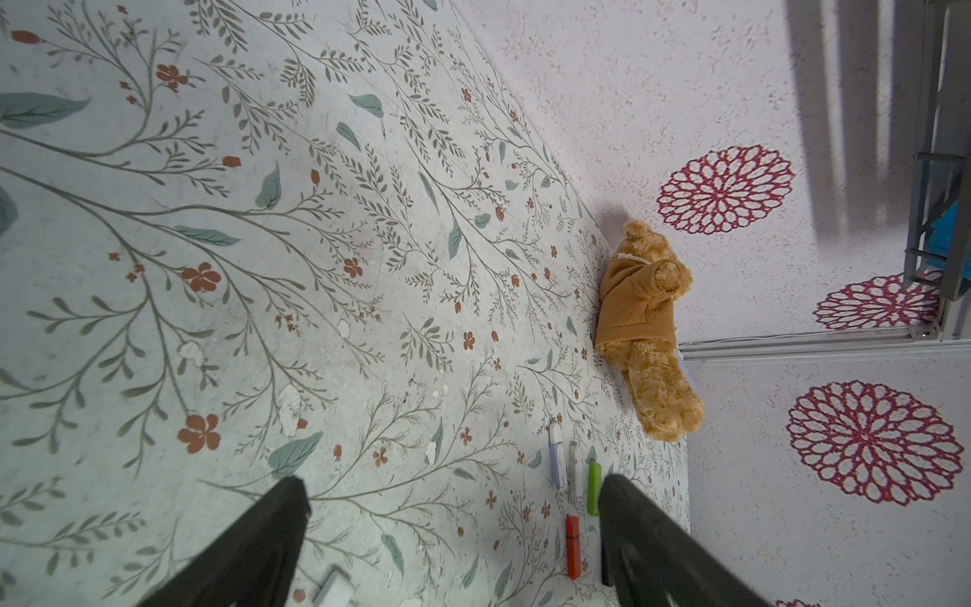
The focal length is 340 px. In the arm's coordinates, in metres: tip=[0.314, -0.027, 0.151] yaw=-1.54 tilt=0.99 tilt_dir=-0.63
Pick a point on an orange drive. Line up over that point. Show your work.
Orange drive: at (573, 546)
Spot straight below the gripper: (288, 442)
Offset right in the picture ≈ 0.321 m
Offset up in the picture ≈ -0.134 m
Picture right, in the arm's axes = (cos(yaw), sin(yaw)) = (cos(-1.54), sin(-1.54)) = (0.031, -1.000)
Picture up, in the arm's axes = (-sin(yaw), cos(yaw)) = (1.000, 0.031)
Move = offset right × picture right + offset up × picture up = 0.321 × (0.031, -1.000) + (-0.134) × (1.000, 0.031) = (-0.124, -0.325) m
Target = tip + move = (0.314, -0.027) + (-0.124, -0.325) = (0.190, -0.352) m
Distance to move = √((-0.124)² + (-0.325)²) = 0.348 m
Already lined up (within 0.02 m)? 0.348 ≥ 0.02, so no
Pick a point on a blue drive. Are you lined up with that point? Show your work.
Blue drive: at (556, 465)
Spot straight below the gripper: (288, 442)
Offset right in the picture ≈ 0.292 m
Offset up in the picture ≈ -0.050 m
Picture right, in the arm's axes = (cos(yaw), sin(yaw)) = (cos(-1.54), sin(-1.54)) = (0.031, -1.000)
Picture up, in the arm's axes = (-sin(yaw), cos(yaw)) = (1.000, 0.031)
Move = offset right × picture right + offset up × picture up = 0.292 × (0.031, -1.000) + (-0.050) × (1.000, 0.031) = (-0.041, -0.294) m
Target = tip + move = (0.314, -0.027) + (-0.041, -0.294) = (0.273, -0.321) m
Distance to move = √((-0.041)² + (-0.294)²) = 0.297 m
Lined up (within 0.02 m)? 0.297 ≥ 0.02, so no
